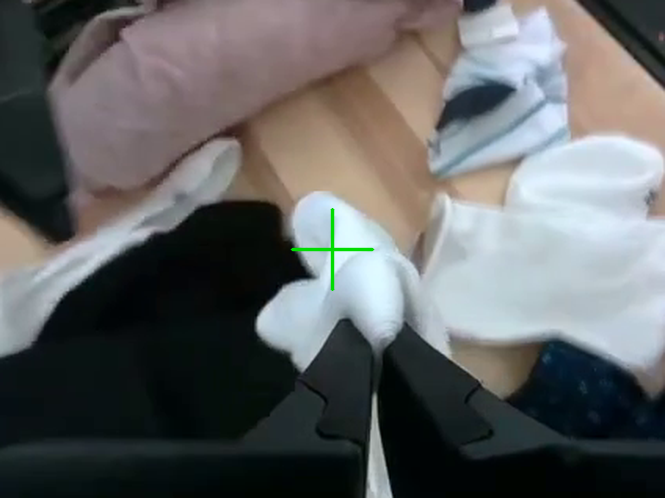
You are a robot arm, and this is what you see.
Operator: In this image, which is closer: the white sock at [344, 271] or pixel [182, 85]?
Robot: The white sock at [344, 271].
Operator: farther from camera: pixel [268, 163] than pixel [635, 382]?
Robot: Yes.
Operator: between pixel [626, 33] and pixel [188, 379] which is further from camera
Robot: Pixel [626, 33].
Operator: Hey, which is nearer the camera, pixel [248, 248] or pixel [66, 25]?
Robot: Pixel [248, 248].
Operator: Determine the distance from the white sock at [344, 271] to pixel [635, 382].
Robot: 8.6 inches.
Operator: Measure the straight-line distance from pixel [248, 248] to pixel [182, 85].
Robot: 4.0 inches.
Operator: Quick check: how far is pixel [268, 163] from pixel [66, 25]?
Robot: 8.0 inches.
